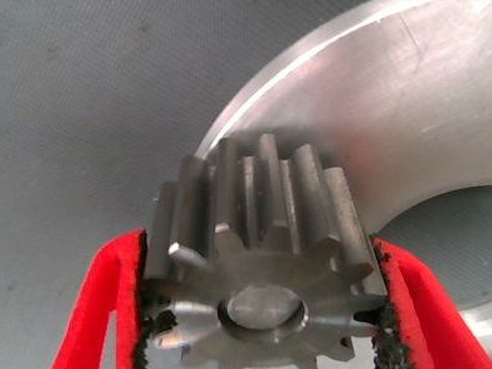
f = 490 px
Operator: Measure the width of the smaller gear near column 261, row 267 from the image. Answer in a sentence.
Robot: It measures about 3.7 cm.
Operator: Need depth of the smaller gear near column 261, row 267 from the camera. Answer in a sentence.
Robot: The depth is 7.9 cm.
